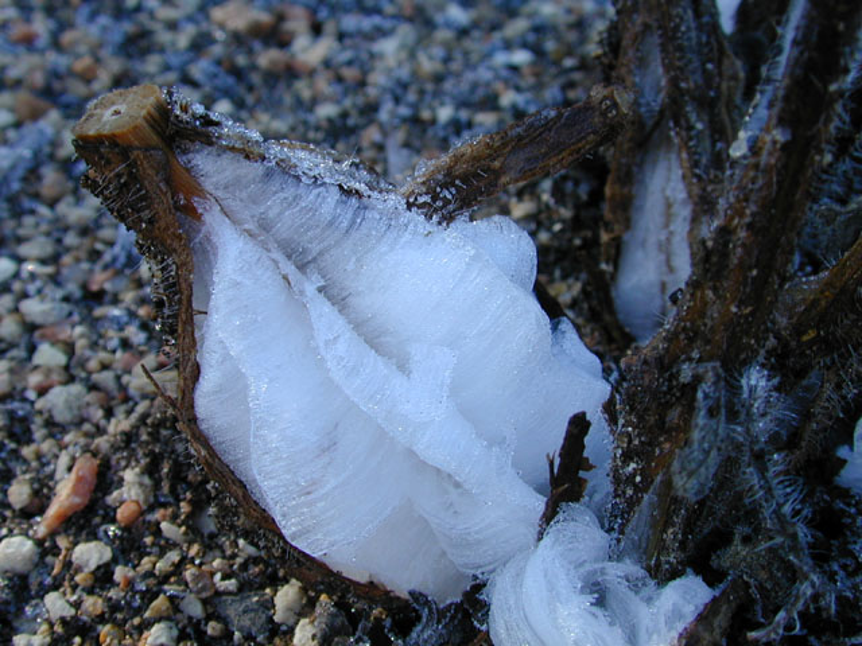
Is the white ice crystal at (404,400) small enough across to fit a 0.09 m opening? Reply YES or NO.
YES

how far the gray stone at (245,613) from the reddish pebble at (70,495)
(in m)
0.032 m

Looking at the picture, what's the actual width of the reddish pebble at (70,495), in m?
0.005 m

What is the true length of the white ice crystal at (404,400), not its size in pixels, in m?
0.076 m

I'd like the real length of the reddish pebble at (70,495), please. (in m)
0.013 m

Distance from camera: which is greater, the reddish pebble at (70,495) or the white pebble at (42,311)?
the white pebble

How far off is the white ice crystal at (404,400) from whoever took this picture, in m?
0.147 m

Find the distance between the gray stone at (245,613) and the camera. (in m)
0.168 m

